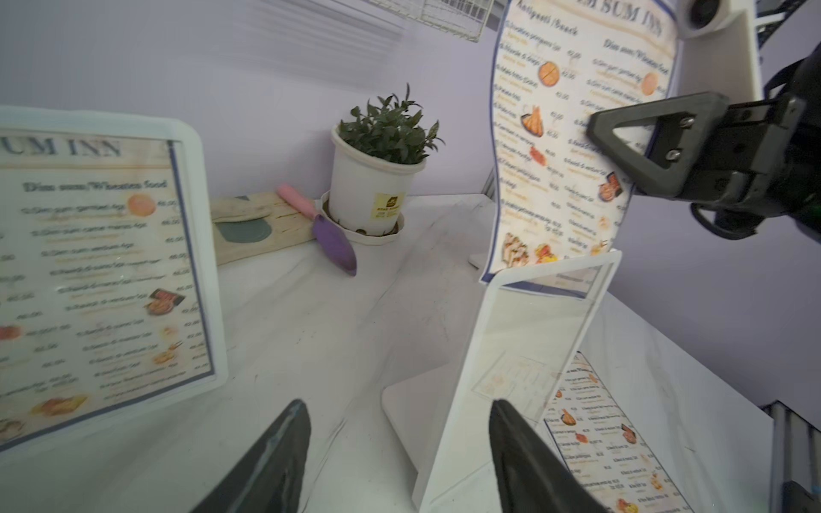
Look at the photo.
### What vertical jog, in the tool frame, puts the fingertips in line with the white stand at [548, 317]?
down 0.060 metres

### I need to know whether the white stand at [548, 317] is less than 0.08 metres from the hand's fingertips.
no

